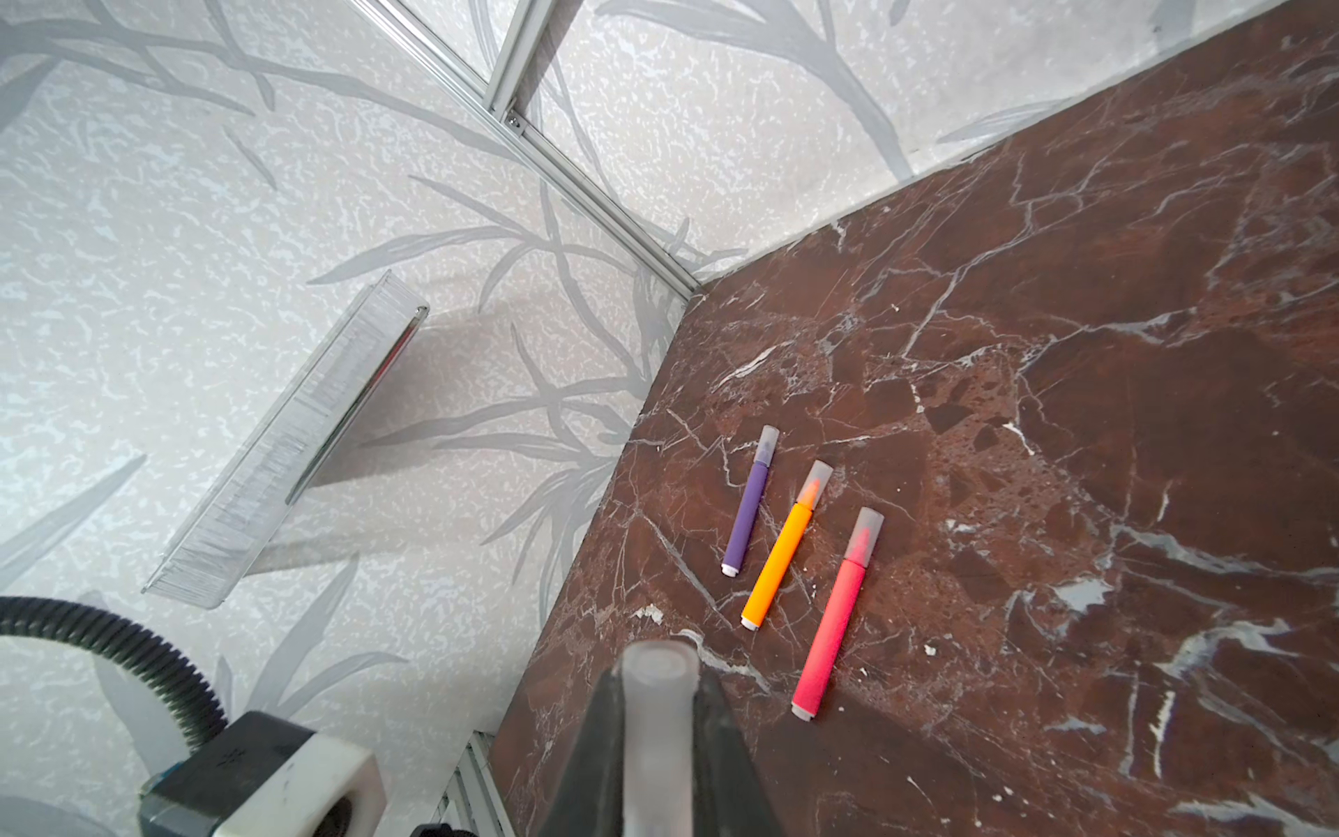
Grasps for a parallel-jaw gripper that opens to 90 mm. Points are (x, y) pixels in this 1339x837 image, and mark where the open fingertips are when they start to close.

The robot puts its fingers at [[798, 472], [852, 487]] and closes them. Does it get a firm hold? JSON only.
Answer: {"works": false, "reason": "off_balance"}

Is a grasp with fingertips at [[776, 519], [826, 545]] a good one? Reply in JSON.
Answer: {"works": true}

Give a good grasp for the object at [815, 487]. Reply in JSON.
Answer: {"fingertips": [[771, 541], [810, 558]]}

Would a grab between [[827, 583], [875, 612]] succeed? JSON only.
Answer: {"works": true}

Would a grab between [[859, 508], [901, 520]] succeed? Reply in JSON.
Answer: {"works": false, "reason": "off_balance"}

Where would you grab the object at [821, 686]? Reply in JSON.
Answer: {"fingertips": [[824, 604], [866, 623]]}

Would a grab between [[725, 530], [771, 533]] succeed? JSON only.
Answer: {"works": true}

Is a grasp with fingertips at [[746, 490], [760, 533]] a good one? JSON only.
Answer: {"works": false, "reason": "slips"}

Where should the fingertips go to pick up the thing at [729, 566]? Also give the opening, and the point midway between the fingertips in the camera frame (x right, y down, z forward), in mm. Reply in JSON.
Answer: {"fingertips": [[734, 502], [778, 503]], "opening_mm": 56, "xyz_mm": [93, 70, 433]}

